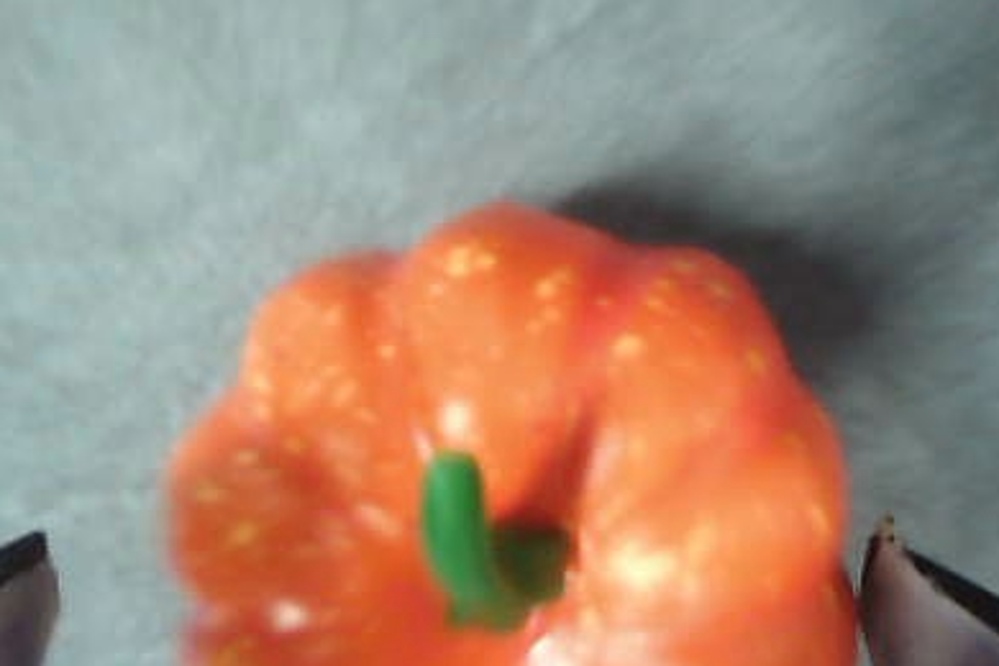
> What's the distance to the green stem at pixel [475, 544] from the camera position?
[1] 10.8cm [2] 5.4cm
1
